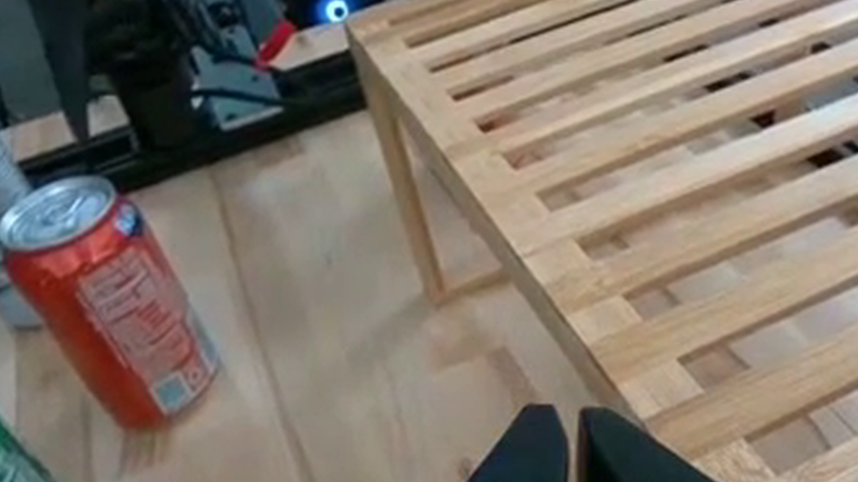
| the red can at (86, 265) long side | 13 cm. |
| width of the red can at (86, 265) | 6 cm. |
